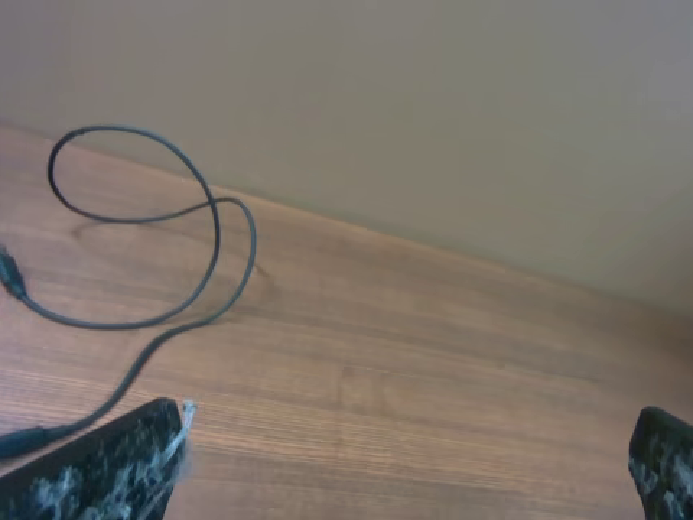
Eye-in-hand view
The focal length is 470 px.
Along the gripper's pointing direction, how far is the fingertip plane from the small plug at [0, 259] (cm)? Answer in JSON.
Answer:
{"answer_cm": 23.3}
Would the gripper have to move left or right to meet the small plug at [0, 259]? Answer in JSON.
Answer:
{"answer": "left"}
